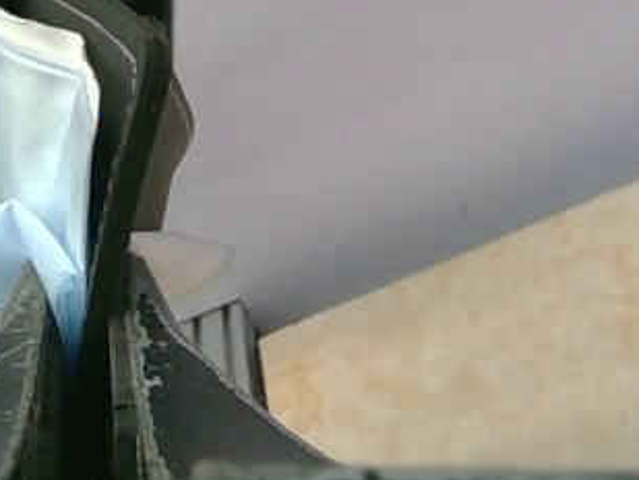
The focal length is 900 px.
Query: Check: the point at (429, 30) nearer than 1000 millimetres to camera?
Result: yes
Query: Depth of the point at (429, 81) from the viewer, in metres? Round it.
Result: 0.74 metres
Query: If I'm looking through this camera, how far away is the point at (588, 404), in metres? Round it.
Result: 0.61 metres
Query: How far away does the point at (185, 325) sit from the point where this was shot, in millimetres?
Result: 833 millimetres
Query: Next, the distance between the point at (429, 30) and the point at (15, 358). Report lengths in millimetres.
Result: 654 millimetres
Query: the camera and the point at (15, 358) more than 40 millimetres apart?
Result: yes
